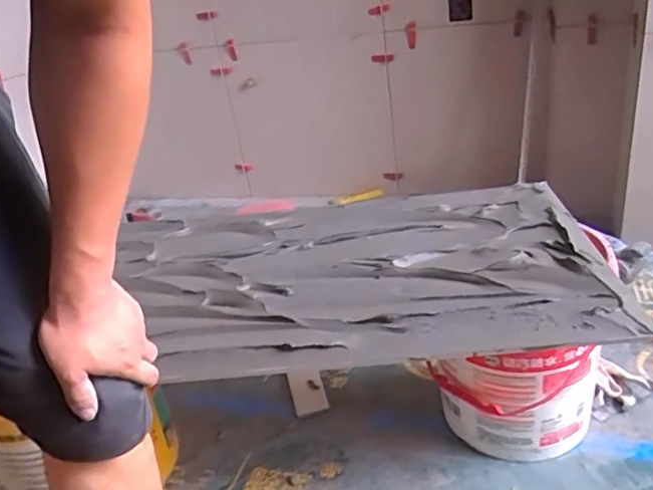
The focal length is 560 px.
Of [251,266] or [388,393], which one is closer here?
[251,266]

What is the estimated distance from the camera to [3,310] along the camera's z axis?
0.50 m

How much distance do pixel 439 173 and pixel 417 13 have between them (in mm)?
493

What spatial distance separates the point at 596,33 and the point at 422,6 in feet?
1.67

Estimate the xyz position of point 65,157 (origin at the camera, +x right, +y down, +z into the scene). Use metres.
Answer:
(-0.201, -0.068, 0.449)

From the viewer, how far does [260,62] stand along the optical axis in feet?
6.26

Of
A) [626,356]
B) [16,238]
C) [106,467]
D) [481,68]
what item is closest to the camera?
[16,238]

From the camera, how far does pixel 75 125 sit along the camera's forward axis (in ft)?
1.43

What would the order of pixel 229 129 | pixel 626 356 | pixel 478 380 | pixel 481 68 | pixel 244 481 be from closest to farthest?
pixel 478 380 → pixel 244 481 → pixel 626 356 → pixel 481 68 → pixel 229 129

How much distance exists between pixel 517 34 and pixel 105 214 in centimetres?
135.0

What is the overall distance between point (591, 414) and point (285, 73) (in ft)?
4.62

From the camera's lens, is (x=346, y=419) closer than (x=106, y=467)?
No

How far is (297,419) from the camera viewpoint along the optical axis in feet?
3.72

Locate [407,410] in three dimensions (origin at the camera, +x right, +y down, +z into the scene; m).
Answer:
(0.166, 0.336, 1.133)

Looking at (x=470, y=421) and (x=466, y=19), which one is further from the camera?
(x=466, y=19)

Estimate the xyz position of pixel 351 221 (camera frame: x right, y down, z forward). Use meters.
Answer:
(0.049, -0.045, 1.067)

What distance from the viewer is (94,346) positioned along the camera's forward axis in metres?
0.52

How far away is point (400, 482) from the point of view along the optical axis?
3.177ft

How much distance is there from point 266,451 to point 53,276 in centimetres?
70.5

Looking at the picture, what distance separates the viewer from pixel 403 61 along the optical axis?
1722 millimetres

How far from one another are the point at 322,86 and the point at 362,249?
107.6cm

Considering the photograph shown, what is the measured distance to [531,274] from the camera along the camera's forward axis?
81.2cm

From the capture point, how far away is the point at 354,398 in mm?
1178
